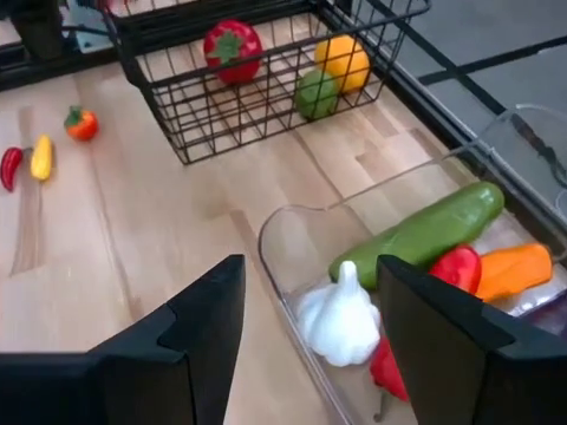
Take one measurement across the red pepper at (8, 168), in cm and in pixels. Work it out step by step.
Real size ≈ 4.4 cm
Edges: (3, 186), (15, 147)
Size in pixels = √((15 − 3)² + (186 − 147)²) = 41 px
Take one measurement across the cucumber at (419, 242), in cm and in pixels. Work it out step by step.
Real size ≈ 4.0 cm
Edges: (407, 218), (430, 261)
Size in pixels = √((430 − 407)² + (261 − 218)²) = 49 px
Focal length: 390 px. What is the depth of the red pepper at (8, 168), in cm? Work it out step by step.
Distance = focal length × real size ÷ size in pixels = 390 × 4.4 ÷ 41 = 41.9 cm
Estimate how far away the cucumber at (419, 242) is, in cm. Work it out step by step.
Distance = focal length × real size ÷ size in pixels = 390 × 4.0 ÷ 49 = 31.8 cm
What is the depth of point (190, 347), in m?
0.060
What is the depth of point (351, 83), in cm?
43.2
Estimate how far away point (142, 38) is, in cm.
51.0
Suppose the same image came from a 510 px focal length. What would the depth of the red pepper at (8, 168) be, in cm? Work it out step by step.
Distance = focal length × real size ÷ size in pixels = 510 × 4.4 ÷ 41 = 54.7 cm
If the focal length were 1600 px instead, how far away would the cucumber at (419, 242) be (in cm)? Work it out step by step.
Distance = focal length × real size ÷ size in pixels = 1600 × 4.0 ÷ 49 = 130.6 cm
